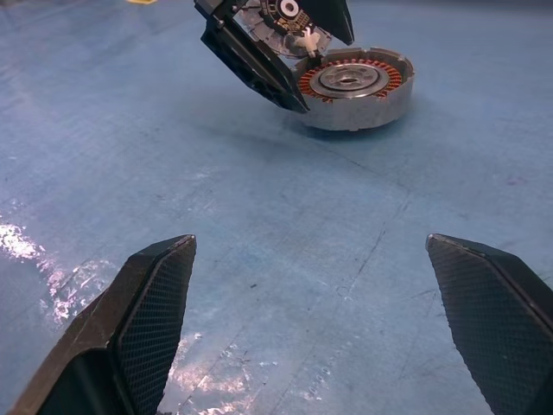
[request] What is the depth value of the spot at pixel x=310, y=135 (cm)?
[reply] 27 cm
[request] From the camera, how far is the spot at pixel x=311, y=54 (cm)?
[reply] 28 cm
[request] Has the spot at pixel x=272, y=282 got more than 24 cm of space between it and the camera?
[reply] No
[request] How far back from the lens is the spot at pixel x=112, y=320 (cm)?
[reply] 6 cm
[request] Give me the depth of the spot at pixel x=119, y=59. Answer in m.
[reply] 0.43 m
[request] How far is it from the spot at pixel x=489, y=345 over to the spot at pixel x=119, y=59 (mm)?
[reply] 477 mm
